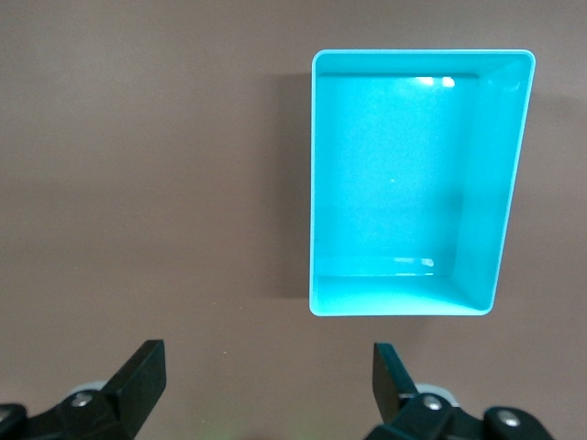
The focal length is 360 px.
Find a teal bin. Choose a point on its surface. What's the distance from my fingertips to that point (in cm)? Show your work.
Where the fingertips would meet: pixel (272, 350), depth ≈ 16.4 cm
Teal bin: pixel (418, 128), depth ≈ 50.0 cm
Forward = object depth − fingertip depth = 50.0 − 16.4 = 33.6 cm
Right of the fingertips ≈ 18.4 cm
Down from the fingertips ≈ -19.1 cm
Distance = √(forward² + right² + down²) = √(33.6² + 18.4² + (-19.1)²) = 42.8 cm
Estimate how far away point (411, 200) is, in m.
0.53
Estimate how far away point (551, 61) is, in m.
0.47
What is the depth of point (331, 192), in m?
0.52
